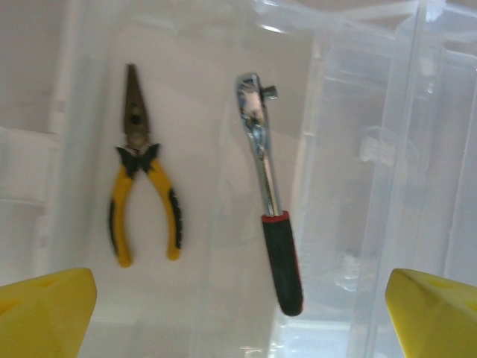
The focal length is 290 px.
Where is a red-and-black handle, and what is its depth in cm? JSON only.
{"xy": [277, 227], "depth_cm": 17.4}
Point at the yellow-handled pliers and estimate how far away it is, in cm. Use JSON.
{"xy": [138, 156], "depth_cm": 23.2}
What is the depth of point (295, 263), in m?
0.177
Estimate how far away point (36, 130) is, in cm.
22.9
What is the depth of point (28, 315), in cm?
6.7
